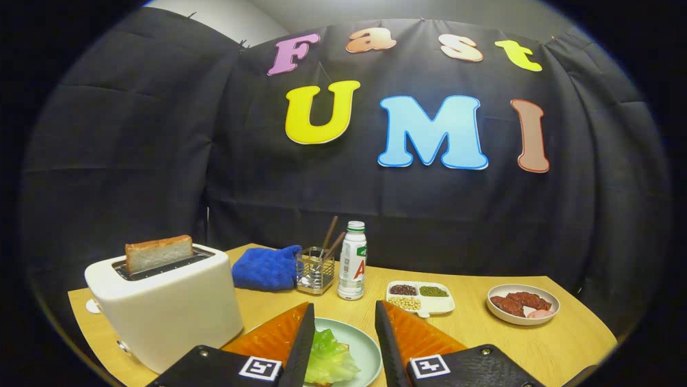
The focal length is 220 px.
the green plate at x=363, y=351 depth estimate = 253 millimetres.
lens-to-leafy greens at x=327, y=361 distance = 213 millimetres.
depth at the bottle at x=352, y=260 = 464 millimetres.
more distant of pixel x=532, y=211 / pixel x=259, y=144 = Pixel x=259, y=144.
the bottle at x=352, y=260 distance from the blue mitt at x=266, y=268 = 223 millimetres.
the blue mitt at x=266, y=268 depth (from camera) = 507 millimetres.
